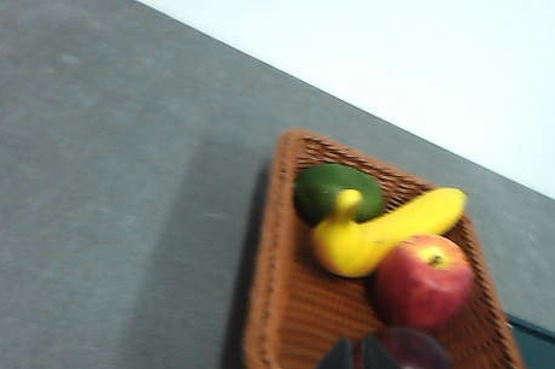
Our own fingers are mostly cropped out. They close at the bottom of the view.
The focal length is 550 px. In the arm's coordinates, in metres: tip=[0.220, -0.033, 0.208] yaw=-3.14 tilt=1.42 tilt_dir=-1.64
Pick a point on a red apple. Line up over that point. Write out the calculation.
Red apple: at (421, 281)
Spot straight below the gripper: below the picture
Error right in the picture ≈ 0.101 m
Error up in the picture ≈ 0.221 m
Picture right, in the arm's axes = (cos(yaw), sin(yaw)) = (cos(-3.14), sin(-3.14)) = (-1.000, -0.002)
Picture up, in the arm's axes = (-sin(yaw), cos(yaw)) = (0.002, -1.000)
Move = error right × picture right + error up × picture up = 0.101 × (-1.000, -0.002) + 0.221 × (0.002, -1.000) = (-0.101, -0.221) m
Goal = tip + move = (0.220, -0.033) + (-0.101, -0.221) = (0.119, -0.254) m
Length of the move = √((-0.101)² + (-0.221)²) = 0.243 m
Already lined up (within 0.02 m)? 0.243 ≥ 0.02, so no
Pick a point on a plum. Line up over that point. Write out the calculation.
Plum: at (419, 358)
Spot straight below the gripper: below the picture
Error right in the picture ≈ 0.094 m
Error up in the picture ≈ 0.146 m
Picture right, in the arm's axes = (cos(yaw), sin(yaw)) = (cos(-3.14), sin(-3.14)) = (-1.000, -0.002)
Picture up, in the arm's axes = (-sin(yaw), cos(yaw)) = (0.002, -1.000)
Move = error right × picture right + error up × picture up = 0.094 × (-1.000, -0.002) + 0.146 × (0.002, -1.000) = (-0.094, -0.146) m
Goal = tip + move = (0.220, -0.033) + (-0.094, -0.146) = (0.126, -0.179) m
Length of the move = √((-0.094)² + (-0.146)²) = 0.174 m
Already lined up (within 0.02 m)? 0.174 ≥ 0.02, so no
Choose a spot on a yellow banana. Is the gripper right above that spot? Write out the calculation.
Yellow banana: at (380, 235)
Spot straight below the gripper: below the picture
Error right in the picture ≈ 0.075 m
Error up in the picture ≈ 0.276 m
Picture right, in the arm's axes = (cos(yaw), sin(yaw)) = (cos(-3.14), sin(-3.14)) = (-1.000, -0.002)
Picture up, in the arm's axes = (-sin(yaw), cos(yaw)) = (0.002, -1.000)
Move = error right × picture right + error up × picture up = 0.075 × (-1.000, -0.002) + 0.276 × (0.002, -1.000) = (-0.074, -0.276) m
Goal = tip + move = (0.220, -0.033) + (-0.074, -0.276) = (0.146, -0.309) m
Length of the move = √((-0.074)² + (-0.276)²) = 0.286 m
Lined up (within 0.02 m)? 0.286 ≥ 0.02, so no
